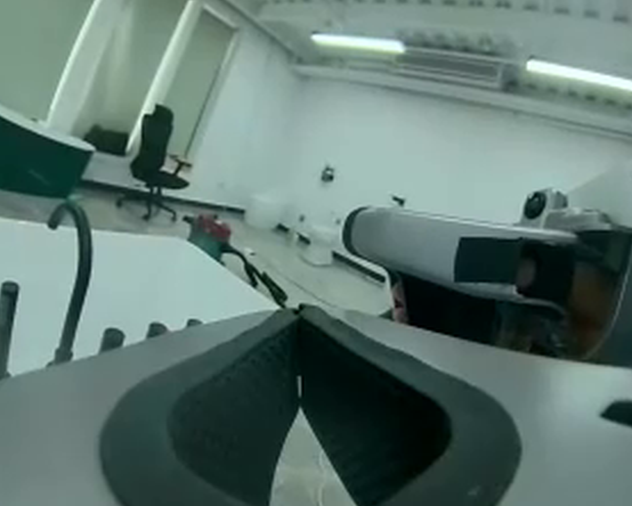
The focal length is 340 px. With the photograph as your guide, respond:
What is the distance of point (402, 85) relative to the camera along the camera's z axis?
4123mm

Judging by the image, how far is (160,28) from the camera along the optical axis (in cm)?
331.4

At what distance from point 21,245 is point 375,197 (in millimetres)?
4350

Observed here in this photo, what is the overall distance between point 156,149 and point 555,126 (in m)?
4.81

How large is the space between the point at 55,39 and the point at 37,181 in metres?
1.57

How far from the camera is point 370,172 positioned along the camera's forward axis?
15.846 feet

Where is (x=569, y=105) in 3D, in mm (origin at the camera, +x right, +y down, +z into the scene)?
(3059, -1501, 3380)

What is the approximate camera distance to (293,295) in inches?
138.55

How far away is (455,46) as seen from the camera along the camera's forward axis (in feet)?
10.86

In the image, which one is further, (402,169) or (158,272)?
(402,169)

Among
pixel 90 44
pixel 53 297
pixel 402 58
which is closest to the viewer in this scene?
pixel 53 297

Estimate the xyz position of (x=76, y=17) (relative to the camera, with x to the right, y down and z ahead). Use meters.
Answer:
(-2.605, -2.339, 2.572)

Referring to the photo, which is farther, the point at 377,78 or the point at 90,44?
the point at 377,78

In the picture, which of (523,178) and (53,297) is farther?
(523,178)

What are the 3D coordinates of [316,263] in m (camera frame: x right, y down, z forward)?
(0.002, 0.138, 4.674)

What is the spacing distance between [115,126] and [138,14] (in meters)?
1.41

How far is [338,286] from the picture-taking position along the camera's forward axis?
4.25 m

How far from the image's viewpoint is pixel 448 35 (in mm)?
3123

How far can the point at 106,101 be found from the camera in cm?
332.5

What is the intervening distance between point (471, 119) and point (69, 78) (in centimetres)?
488.2

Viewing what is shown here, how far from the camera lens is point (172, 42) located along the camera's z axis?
3.52m

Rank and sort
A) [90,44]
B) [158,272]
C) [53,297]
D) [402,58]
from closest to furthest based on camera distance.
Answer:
[53,297]
[158,272]
[90,44]
[402,58]

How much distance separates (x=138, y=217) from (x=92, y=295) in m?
2.50
